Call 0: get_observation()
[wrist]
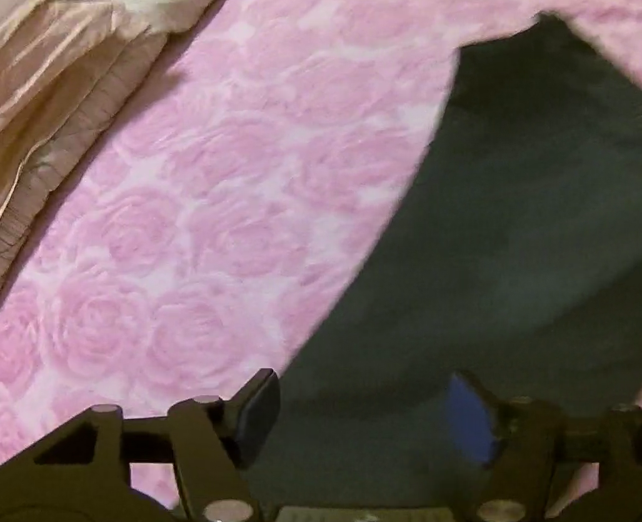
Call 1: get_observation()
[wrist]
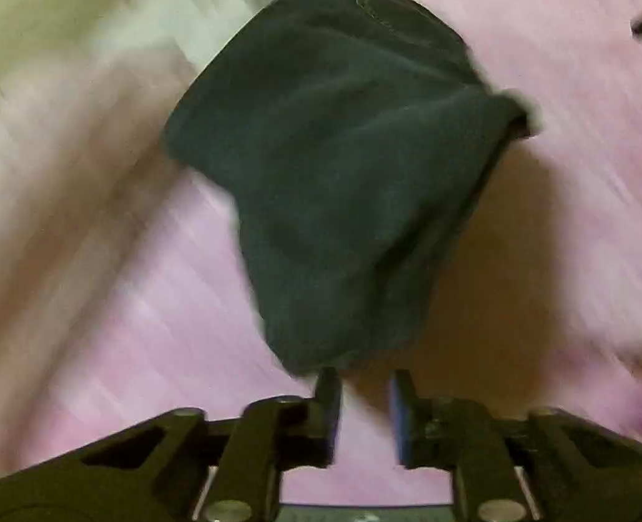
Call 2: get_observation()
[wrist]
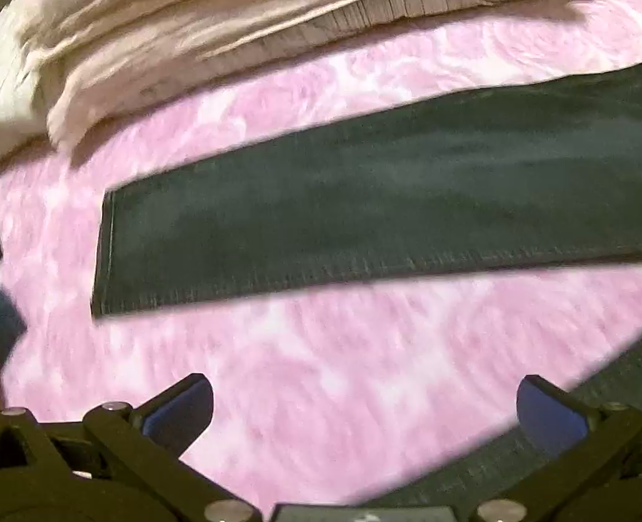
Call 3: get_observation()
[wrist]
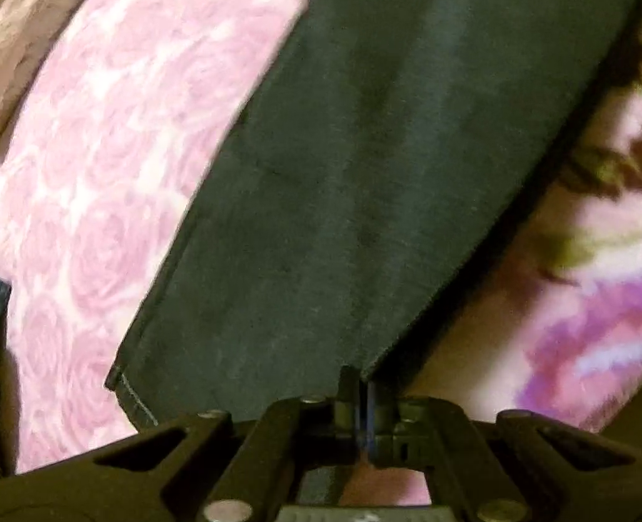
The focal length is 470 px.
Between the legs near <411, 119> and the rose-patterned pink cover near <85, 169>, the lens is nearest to the legs.
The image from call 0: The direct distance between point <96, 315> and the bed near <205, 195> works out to 16.3 cm.
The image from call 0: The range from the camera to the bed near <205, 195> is 46.5 cm.
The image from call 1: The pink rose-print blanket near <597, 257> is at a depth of 38.7 cm.
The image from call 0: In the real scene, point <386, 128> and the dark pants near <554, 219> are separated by 18.9 cm, point to point.
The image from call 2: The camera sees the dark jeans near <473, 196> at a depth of 40.7 cm.
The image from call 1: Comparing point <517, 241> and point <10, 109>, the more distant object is point <10, 109>.
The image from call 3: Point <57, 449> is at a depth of 35.6 cm.
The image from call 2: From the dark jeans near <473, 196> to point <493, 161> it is 4.5 cm.
